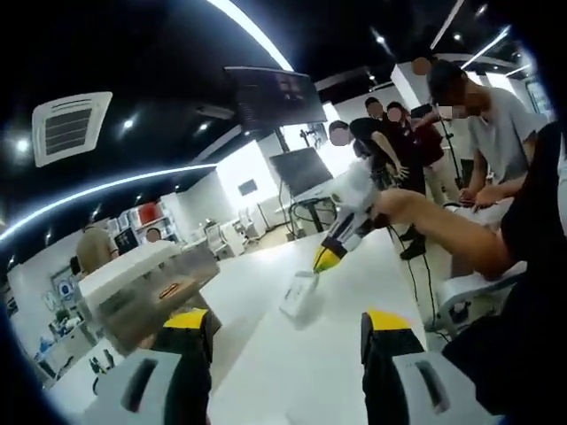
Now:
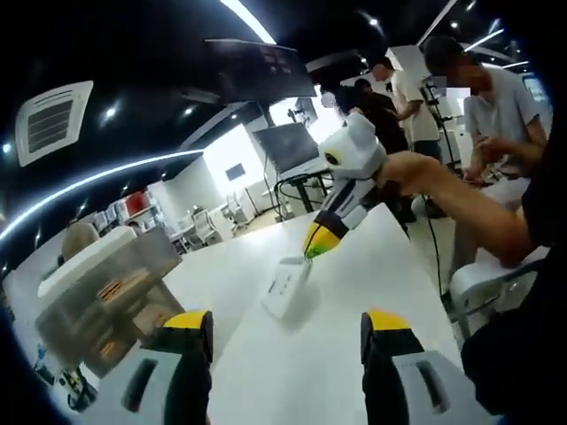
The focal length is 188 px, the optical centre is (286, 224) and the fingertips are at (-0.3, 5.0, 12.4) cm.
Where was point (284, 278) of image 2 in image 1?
[297, 287]
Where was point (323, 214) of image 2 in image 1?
[329, 240]
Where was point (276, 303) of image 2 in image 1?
[290, 309]
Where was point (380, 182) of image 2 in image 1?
[373, 215]
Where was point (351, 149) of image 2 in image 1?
[350, 190]
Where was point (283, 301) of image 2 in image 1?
[295, 308]
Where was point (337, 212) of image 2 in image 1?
[339, 239]
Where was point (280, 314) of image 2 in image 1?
[293, 319]
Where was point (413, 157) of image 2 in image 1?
[400, 194]
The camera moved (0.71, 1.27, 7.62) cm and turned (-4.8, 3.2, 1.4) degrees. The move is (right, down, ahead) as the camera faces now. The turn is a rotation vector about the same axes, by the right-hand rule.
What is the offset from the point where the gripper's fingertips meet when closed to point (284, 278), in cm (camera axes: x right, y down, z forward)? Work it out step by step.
In image 1: (297, 287)
Lens distortion: small
With the camera's turn undone = (297, 287) rotated by (4.8, -3.2, -1.4) degrees = (288, 270)
Disparity in y = 270 - 278 = -8 px, too small to triangulate
Depth by eye ≈ 29.7 cm
Right of the camera ≈ -0.4 cm
Down from the camera ≈ 8.7 cm
From the fingertips = (right, down, depth) - fingertips = (-0.4, 8.7, 29.7) - (-0.3, 5.0, 12.4) = (-0.1, 3.7, 17.3) cm
If I closed now, would that point be between the fingertips? no
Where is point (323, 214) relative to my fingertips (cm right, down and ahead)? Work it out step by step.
In image 1: (329, 240)
Lens distortion: small
With the camera's turn undone = (329, 240) rotated by (4.8, -3.2, -1.4) degrees = (318, 223)
Disparity in y = 223 - 214 = 9 px, too small to triangulate
Depth by eye ≈ 24.6 cm
Right of the camera = (x - centre x) · depth / focal length = (323 - 286) · 24.6 / 188 = 4.8 cm
Down from the camera = (y - centre y) · depth / focal length = (214 - 224) · 24.6 / 188 = -1.3 cm
From the fingertips = (right, down, depth) - fingertips = (4.8, -1.3, 24.6) - (-0.3, 5.0, 12.4) = (5.1, -6.3, 12.2) cm
If I closed now, would that point be between the fingertips? no
